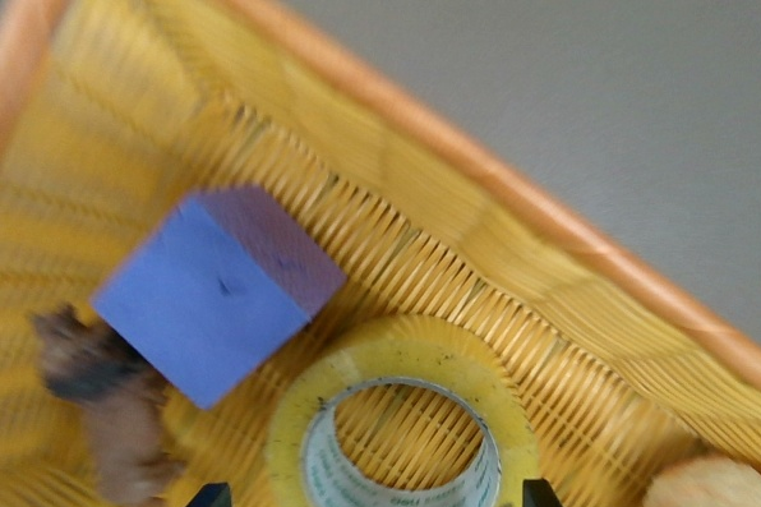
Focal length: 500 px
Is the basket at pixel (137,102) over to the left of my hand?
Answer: Yes
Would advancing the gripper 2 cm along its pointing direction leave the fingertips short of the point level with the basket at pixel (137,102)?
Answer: Yes
